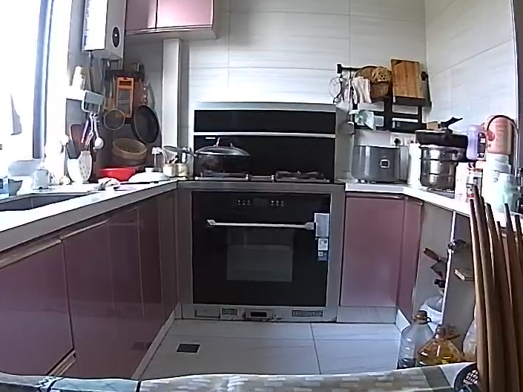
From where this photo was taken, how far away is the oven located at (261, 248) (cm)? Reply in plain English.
The camera sees the oven located at (261, 248) at a depth of 250.5 cm.

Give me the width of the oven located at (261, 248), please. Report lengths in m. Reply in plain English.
The true width of the oven located at (261, 248) is 0.879 m.

